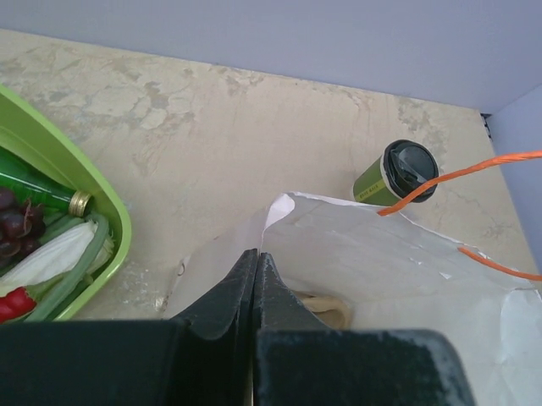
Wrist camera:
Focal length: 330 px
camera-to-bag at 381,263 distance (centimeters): 27.8
